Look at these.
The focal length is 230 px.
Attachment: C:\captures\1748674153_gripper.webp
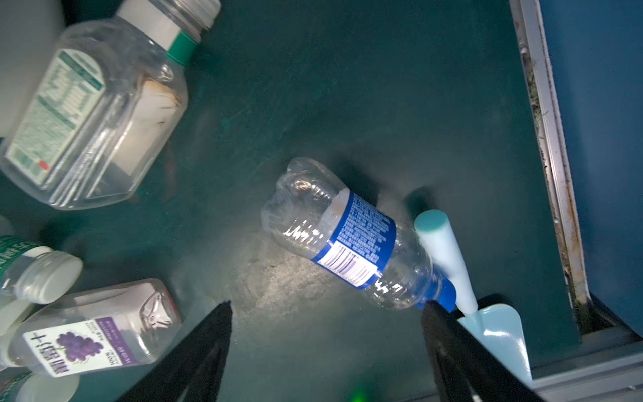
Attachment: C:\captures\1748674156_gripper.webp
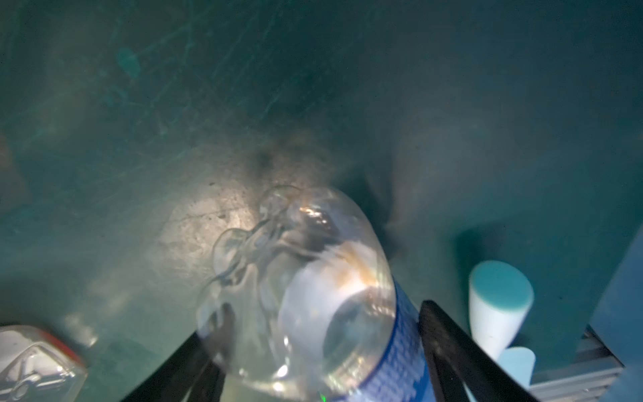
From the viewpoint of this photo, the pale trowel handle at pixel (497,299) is 109 mm away.
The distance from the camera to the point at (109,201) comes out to 98 mm.
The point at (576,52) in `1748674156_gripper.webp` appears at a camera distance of 83 mm.
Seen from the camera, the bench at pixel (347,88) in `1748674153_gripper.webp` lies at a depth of 173 mm.
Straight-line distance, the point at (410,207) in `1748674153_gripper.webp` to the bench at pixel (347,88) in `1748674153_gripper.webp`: 107 mm.
